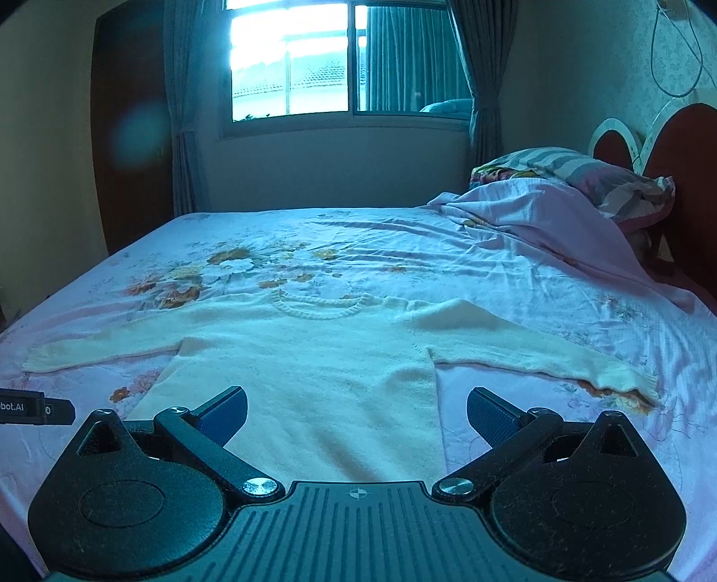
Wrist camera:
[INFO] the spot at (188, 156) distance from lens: 1.79 metres
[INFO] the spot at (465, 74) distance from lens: 1.57 metres
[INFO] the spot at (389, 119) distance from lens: 1.82 metres
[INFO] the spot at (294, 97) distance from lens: 1.88 metres
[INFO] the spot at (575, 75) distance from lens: 1.16 metres
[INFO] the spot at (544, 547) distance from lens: 0.04 metres
